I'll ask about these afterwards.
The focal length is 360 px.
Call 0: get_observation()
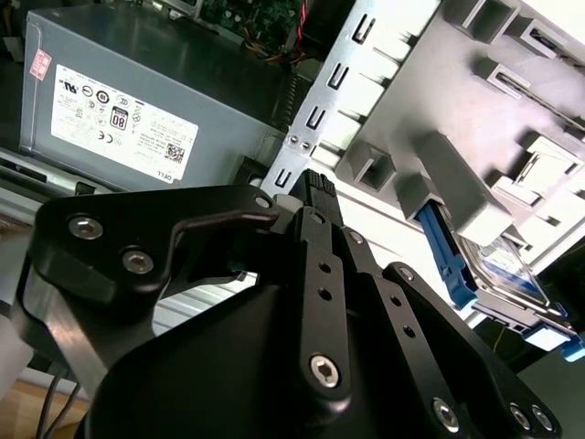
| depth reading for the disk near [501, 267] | 30.0 cm |
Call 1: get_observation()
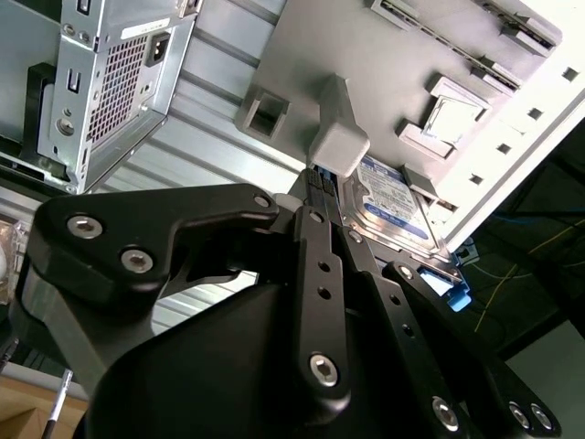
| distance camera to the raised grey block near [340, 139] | 21.3 cm |
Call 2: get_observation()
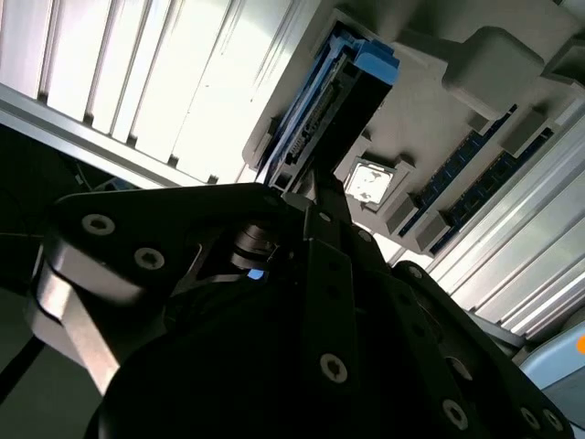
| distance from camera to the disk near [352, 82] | 14.4 cm |
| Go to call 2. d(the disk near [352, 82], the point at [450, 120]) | 18.4 cm |
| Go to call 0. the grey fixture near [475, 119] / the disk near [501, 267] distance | 14.1 cm |
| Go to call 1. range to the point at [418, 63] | 31.6 cm |
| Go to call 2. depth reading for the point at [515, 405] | 8.3 cm |
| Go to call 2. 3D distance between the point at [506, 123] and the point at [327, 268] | 27.2 cm |
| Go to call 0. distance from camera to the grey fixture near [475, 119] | 34.0 cm |
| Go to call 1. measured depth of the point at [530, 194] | 123.4 cm |
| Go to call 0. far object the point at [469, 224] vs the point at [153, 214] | the point at [469, 224] |
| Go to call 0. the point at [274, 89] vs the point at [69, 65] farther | the point at [274, 89] |
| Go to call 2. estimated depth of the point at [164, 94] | 30.2 cm |
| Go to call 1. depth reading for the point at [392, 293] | 9.8 cm |
